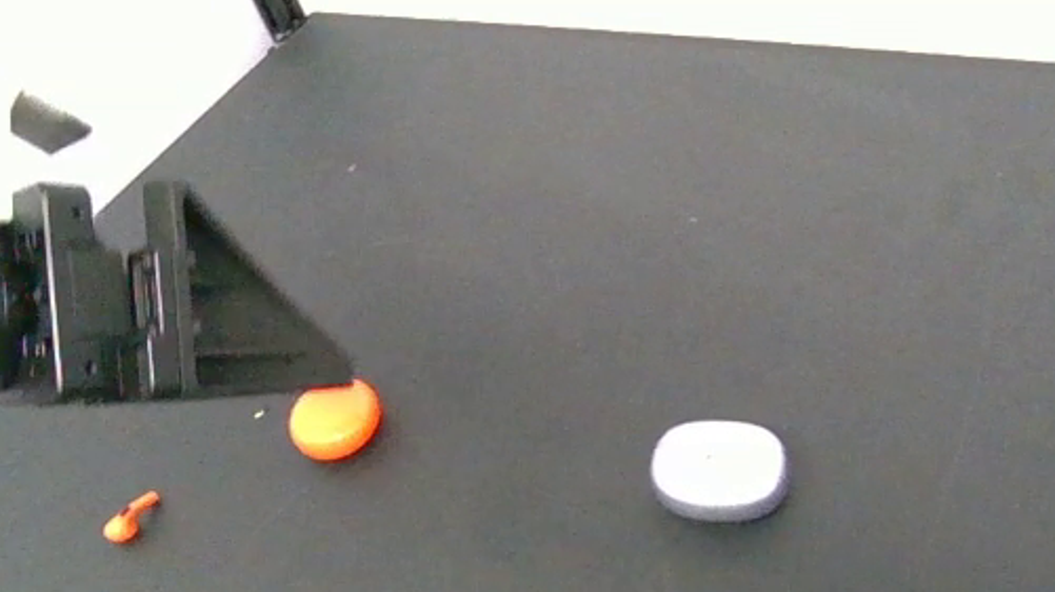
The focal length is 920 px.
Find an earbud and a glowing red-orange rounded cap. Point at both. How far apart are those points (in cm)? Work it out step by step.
Earbud: pixel (123, 527), depth: about 48.3 cm
Glowing red-orange rounded cap: pixel (333, 418), depth: about 48.3 cm
Difference in the image plane: about 12.7 cm
Depth difference = 48.3 - 48.3 = 0.0 cm
Straight-line distance = sqrt(difference in the image plane^2 + depth difference^2) = sqrt(12.7^2 + 0.0^2) = 12.7 cm
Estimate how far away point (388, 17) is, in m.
0.807
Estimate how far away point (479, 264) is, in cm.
56.8
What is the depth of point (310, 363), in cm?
32.9
